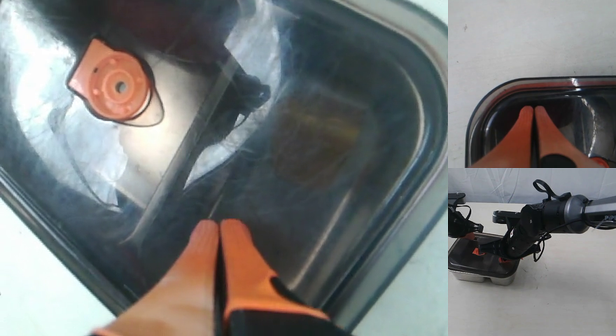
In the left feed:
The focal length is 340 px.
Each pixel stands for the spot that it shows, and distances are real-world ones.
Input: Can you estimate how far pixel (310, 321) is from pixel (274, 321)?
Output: About 0.6 cm
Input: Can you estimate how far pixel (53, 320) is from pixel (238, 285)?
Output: About 21.8 cm
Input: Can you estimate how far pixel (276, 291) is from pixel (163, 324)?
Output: About 2.6 cm
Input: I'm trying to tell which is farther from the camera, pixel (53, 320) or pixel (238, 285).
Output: Pixel (53, 320)
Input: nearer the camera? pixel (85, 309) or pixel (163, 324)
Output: Pixel (163, 324)
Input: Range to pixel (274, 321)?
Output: About 6.3 cm
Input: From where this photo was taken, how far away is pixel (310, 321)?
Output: About 6.3 cm
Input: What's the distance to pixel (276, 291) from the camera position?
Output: About 7.5 cm
